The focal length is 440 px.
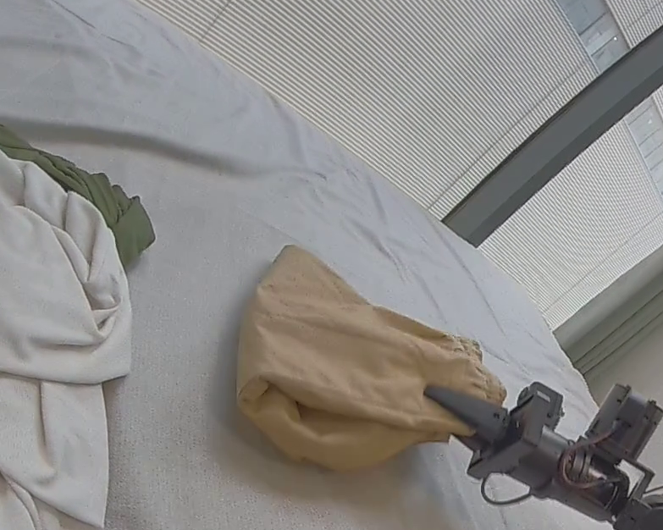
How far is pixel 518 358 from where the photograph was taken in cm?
87.1

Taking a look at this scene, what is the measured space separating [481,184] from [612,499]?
1.35 metres

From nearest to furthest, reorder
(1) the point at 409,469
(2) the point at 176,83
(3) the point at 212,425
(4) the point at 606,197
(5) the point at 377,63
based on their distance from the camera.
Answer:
(3) the point at 212,425, (1) the point at 409,469, (2) the point at 176,83, (5) the point at 377,63, (4) the point at 606,197

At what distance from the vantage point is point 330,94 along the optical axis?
1278 millimetres

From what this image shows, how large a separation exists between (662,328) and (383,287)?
5.971 ft

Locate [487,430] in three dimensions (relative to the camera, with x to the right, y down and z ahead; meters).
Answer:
(0.128, 0.137, 0.336)

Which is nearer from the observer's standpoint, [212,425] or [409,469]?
[212,425]

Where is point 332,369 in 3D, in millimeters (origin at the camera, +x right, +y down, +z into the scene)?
(-1, 78, 336)

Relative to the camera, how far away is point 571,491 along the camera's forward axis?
0.979 ft

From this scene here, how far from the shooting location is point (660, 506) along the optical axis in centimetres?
25.4

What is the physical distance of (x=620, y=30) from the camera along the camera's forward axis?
1.22 meters

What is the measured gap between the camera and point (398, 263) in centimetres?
79.1

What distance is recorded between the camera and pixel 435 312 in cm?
72.7

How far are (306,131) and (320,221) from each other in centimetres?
42.9

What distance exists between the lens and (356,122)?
1331 millimetres

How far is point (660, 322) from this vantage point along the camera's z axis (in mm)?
1689

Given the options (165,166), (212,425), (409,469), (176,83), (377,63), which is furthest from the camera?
(377,63)

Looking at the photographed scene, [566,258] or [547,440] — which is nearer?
[547,440]

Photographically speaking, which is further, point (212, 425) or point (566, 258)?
point (566, 258)

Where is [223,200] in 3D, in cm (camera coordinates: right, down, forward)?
(-12.4, -7.5, 53.3)

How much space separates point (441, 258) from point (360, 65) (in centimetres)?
61.0

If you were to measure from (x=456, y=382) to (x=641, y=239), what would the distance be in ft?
5.66

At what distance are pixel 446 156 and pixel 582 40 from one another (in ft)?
1.93
